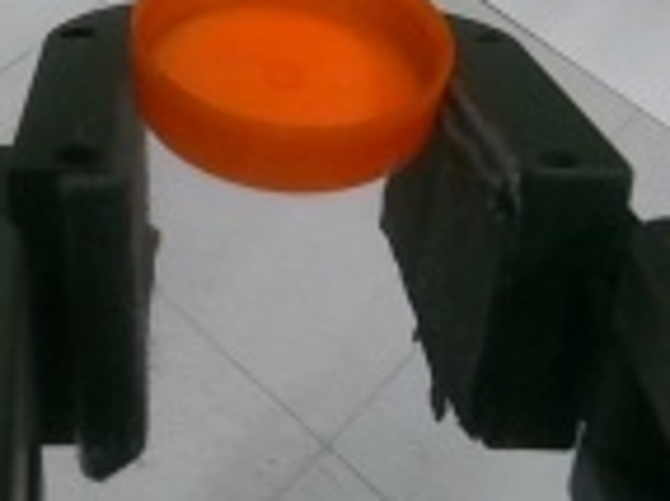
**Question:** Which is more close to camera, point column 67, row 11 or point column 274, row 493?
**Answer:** point column 274, row 493

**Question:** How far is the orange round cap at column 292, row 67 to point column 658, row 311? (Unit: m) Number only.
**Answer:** 0.046

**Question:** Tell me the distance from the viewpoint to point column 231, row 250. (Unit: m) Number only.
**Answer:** 0.175

